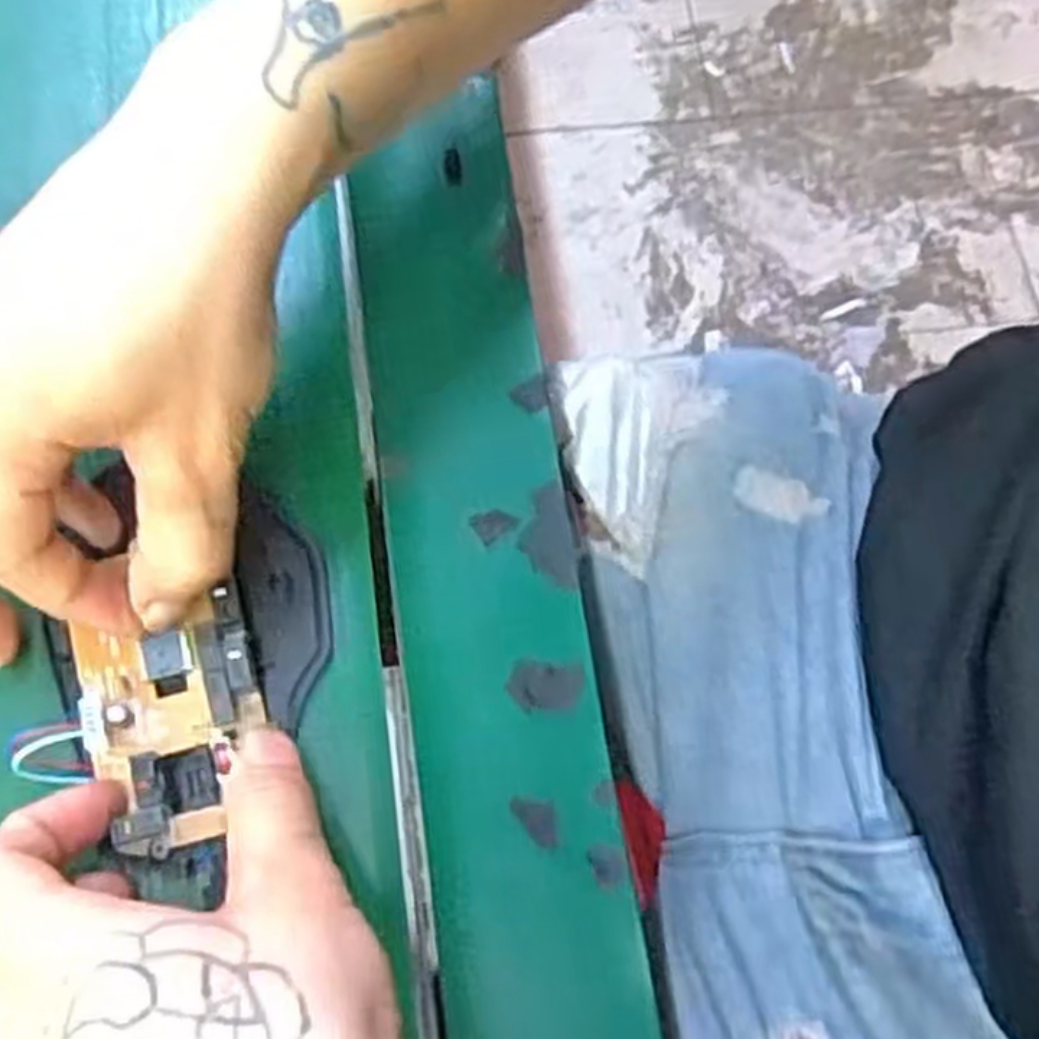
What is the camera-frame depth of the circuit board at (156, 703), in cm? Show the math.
Edge pixels: (108, 635), (163, 859)
Real size across the view ≈ 5.8 cm
Size in pixels = sqrt((163 - 108)^2 + (859 - 635)^2) = 231 px
Focal length ≈ 1150 px
Distance = focal length * real size / size in pixels = 1150 * 5.8 / 231 = 28.9 cm
